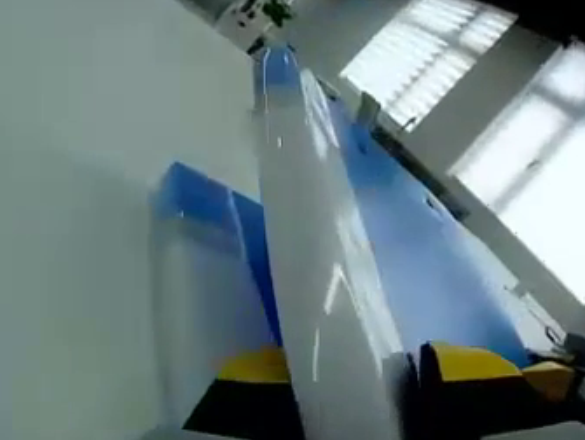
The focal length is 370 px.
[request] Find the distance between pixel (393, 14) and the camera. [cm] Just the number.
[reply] 425.0
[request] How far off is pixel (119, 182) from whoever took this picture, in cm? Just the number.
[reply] 18.7
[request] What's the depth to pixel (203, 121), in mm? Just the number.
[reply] 346
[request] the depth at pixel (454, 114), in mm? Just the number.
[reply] 3061
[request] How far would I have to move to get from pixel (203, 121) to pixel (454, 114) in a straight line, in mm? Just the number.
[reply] 3256
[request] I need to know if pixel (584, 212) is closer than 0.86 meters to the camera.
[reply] no
